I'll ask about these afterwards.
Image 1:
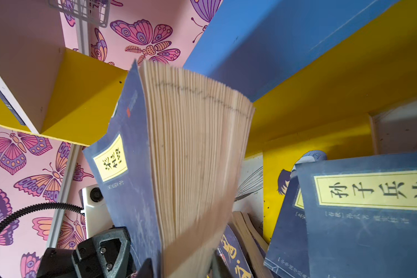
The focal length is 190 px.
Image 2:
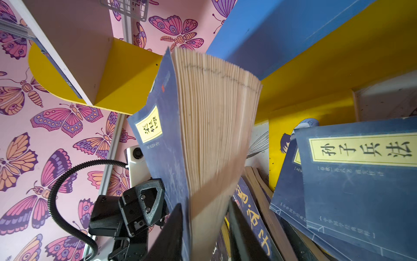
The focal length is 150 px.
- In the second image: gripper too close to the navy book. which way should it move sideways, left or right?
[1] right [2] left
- 2
